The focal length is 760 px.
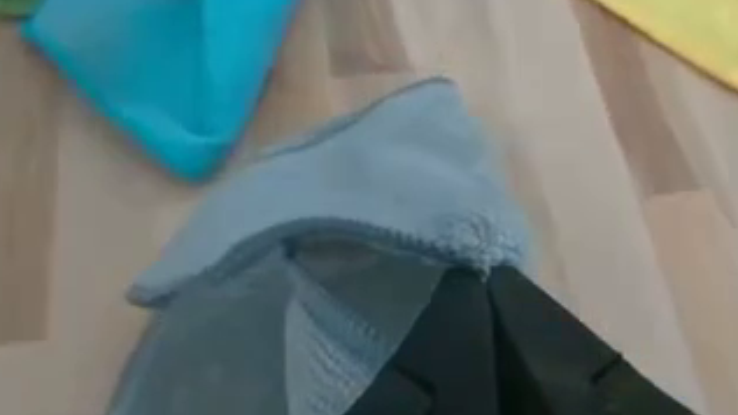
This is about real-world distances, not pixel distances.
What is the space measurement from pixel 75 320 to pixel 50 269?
2.7 cm

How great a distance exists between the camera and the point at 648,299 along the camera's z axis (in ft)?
1.059

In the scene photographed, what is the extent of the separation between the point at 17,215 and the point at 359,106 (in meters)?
0.162

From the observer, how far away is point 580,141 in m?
0.358

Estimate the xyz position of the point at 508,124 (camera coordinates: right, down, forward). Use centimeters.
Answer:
(6.8, -4.0, 36.2)

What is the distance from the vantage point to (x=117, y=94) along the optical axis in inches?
13.70

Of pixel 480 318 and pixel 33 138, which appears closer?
pixel 480 318

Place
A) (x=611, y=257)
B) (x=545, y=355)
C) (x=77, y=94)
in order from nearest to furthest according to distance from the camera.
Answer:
1. (x=545, y=355)
2. (x=611, y=257)
3. (x=77, y=94)

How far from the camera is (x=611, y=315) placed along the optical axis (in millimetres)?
319

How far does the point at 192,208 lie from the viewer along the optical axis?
0.341 m

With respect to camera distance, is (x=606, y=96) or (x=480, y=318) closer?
(x=480, y=318)

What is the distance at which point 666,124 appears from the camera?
36.3 centimetres

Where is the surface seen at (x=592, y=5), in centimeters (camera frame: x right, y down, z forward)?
(12.0, -10.8, 39.6)

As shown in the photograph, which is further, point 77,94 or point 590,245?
point 77,94

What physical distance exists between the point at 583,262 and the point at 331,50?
161 millimetres

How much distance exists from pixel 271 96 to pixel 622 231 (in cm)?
17.7

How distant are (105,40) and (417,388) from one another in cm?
32.7

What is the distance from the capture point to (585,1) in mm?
398

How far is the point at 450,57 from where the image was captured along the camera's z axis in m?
0.380

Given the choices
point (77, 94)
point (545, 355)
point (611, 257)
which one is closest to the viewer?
point (545, 355)

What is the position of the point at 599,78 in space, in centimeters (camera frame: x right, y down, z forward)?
(11.7, -6.5, 37.5)

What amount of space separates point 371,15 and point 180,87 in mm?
106

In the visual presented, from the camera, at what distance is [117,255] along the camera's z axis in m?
0.330
